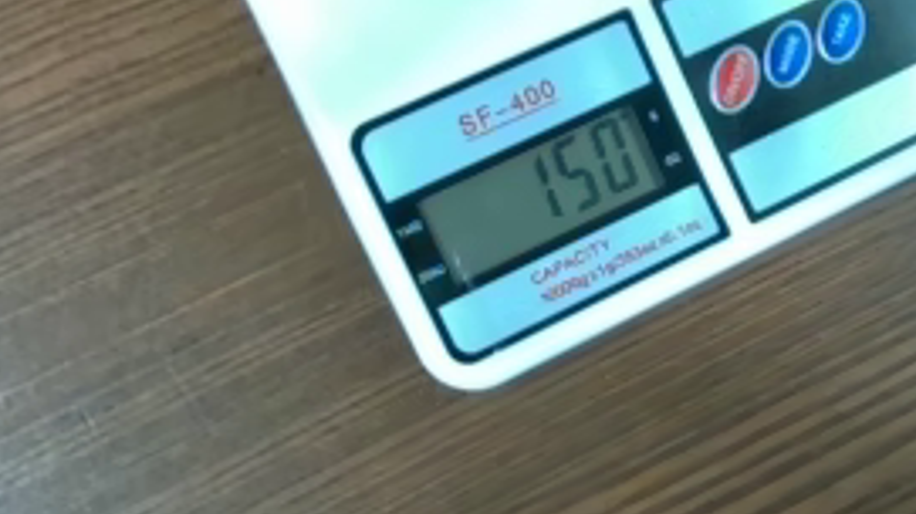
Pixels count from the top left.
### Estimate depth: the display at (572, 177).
241 mm

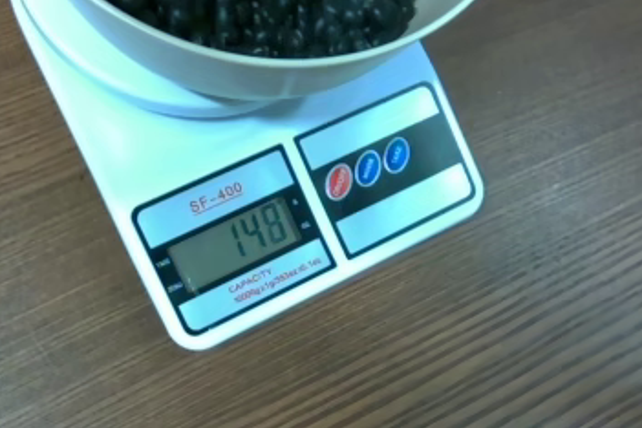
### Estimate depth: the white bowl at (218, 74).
174 mm

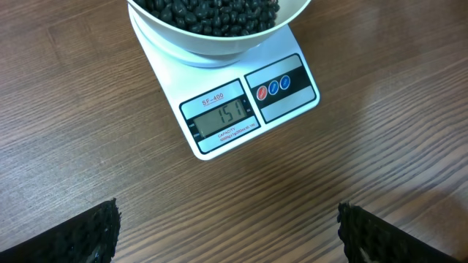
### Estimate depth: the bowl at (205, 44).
168 mm

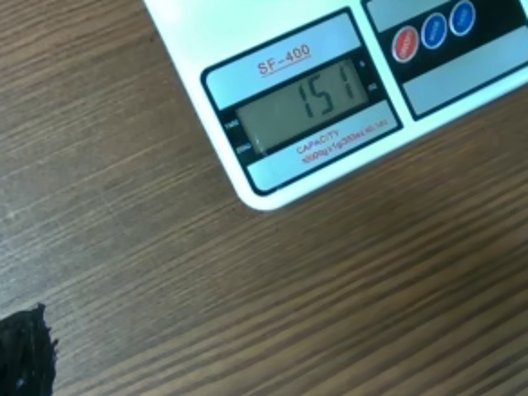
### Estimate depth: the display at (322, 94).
241 mm

